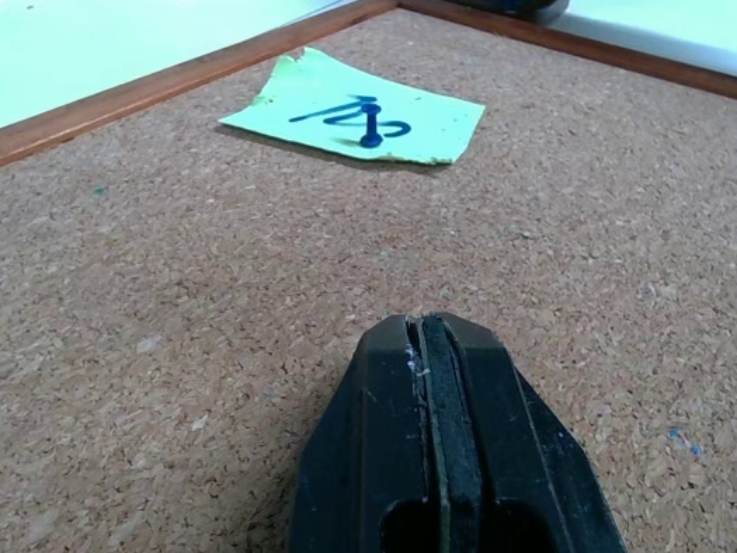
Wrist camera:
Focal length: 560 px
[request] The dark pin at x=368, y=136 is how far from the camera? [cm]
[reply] Approximately 18.6cm.
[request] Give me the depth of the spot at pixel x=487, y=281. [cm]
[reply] Approximately 13.6cm.
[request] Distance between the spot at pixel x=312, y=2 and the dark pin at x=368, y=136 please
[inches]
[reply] Approximately 7.1in.
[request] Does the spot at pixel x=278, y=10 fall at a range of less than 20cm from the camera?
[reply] No.
